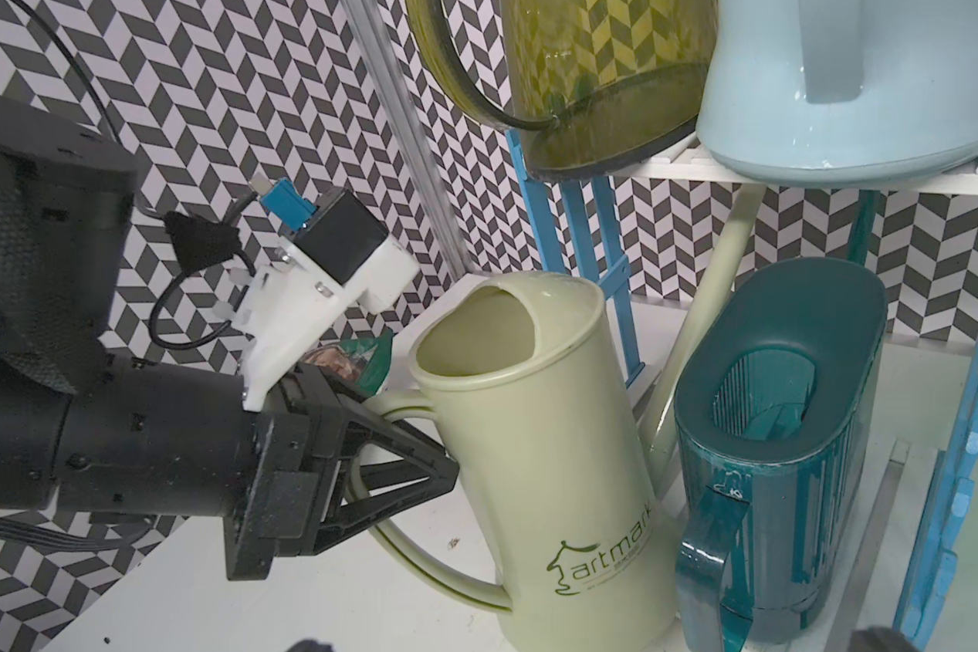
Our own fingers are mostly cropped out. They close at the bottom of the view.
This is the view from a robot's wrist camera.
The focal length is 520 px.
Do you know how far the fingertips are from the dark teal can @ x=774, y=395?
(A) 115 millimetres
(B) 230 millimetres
B
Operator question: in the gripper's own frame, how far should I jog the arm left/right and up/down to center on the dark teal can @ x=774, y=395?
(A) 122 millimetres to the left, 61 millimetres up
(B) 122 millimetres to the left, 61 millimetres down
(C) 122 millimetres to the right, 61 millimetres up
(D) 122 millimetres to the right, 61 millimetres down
D
